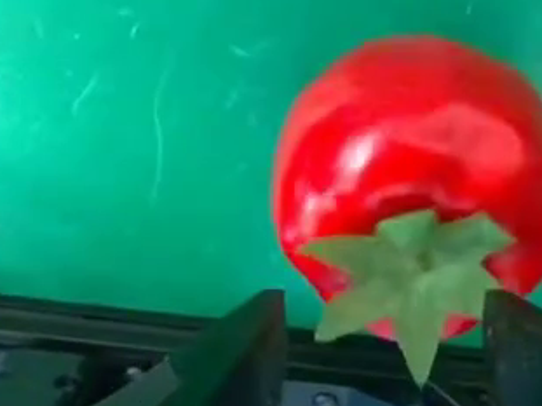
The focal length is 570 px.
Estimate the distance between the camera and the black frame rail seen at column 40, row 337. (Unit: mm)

206 millimetres.

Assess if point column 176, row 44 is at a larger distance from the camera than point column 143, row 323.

No.

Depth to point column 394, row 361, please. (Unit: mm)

188 millimetres.

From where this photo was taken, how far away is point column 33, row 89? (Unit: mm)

177 millimetres.

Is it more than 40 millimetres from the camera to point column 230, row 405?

Yes.

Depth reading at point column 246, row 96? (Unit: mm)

167 millimetres.

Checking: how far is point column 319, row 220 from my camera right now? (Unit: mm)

116 millimetres.

